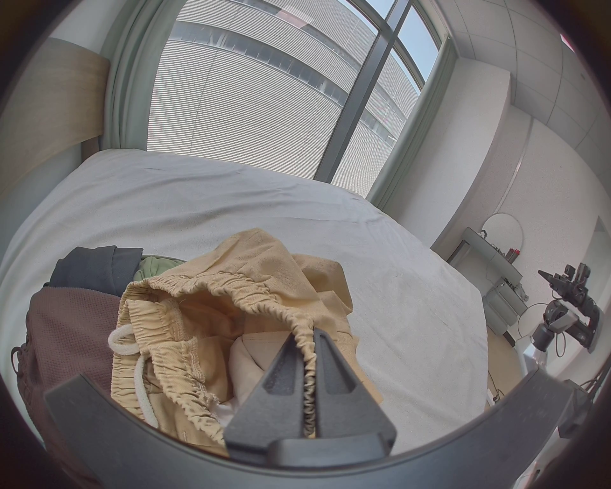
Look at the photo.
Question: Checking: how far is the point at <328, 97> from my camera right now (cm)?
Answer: 103.9 cm

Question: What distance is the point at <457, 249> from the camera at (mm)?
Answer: 1850 mm

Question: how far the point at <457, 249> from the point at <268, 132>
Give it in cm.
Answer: 273.5 cm

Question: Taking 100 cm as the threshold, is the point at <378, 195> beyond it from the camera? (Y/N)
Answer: Y

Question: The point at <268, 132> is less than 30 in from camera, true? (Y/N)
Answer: N

